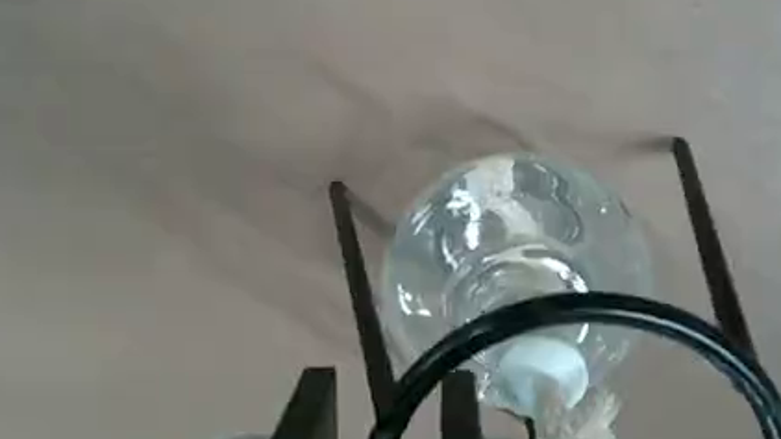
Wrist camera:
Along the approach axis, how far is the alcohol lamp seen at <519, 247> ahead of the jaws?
approx. 71 mm
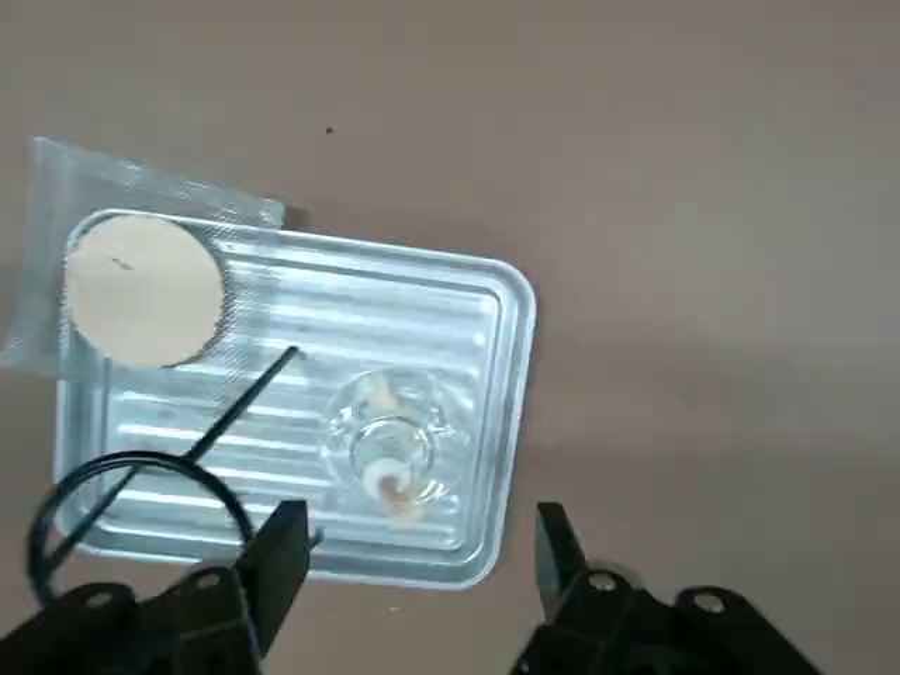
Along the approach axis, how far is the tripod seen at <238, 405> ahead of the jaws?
approx. 159 mm
